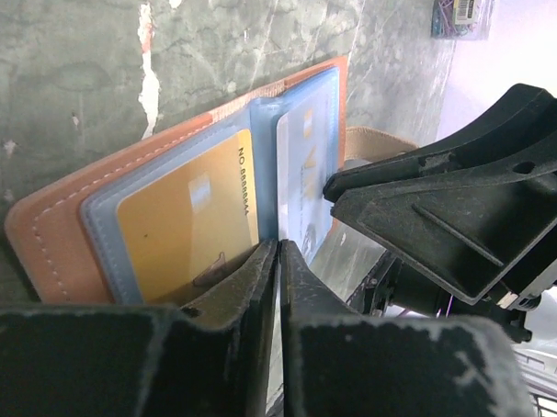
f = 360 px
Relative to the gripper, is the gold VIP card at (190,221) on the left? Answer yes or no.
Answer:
Yes.
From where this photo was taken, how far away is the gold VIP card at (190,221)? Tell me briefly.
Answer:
From the viewpoint of this photo, the gold VIP card at (190,221) is 3.9 in away.
